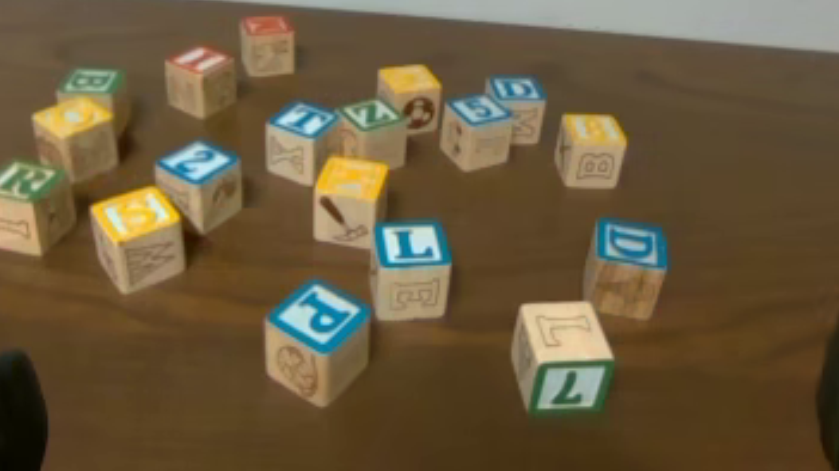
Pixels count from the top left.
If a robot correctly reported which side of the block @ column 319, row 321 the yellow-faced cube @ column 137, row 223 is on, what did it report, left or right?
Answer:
left
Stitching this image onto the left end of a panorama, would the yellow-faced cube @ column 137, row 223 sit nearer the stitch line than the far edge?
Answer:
no
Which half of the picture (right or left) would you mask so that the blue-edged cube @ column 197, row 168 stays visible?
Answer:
right
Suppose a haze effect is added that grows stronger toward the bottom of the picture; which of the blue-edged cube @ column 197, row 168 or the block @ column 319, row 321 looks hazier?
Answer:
the block
